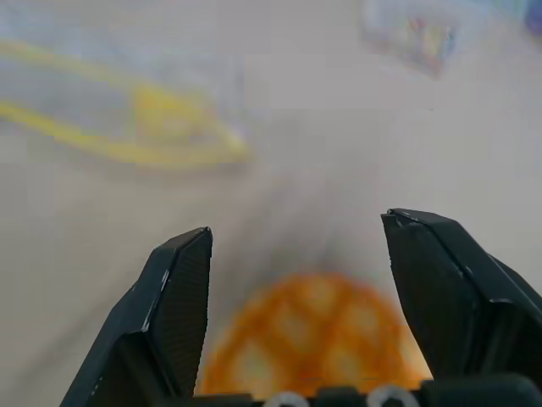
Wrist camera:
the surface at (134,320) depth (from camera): 0.061 meters
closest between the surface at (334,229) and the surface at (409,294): the surface at (409,294)
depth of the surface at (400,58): 0.343 meters
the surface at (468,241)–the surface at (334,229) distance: 0.112 meters
